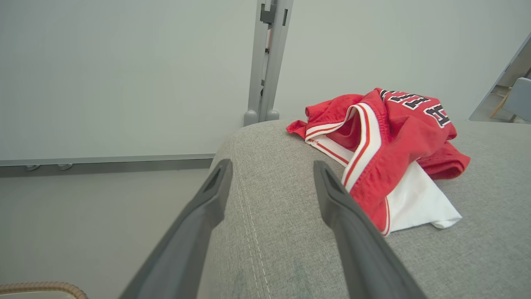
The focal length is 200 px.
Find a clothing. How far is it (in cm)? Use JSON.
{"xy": [384, 129], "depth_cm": 19.7}
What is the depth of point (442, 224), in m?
0.174
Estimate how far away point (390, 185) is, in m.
0.158
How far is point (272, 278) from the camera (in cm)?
15.4
